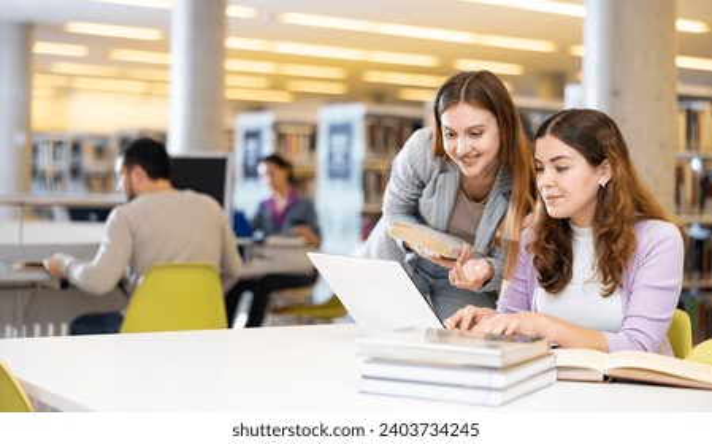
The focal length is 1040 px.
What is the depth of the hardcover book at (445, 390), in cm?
154.6
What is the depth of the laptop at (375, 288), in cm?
206.8
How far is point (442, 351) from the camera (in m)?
1.547
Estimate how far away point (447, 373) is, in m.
1.540
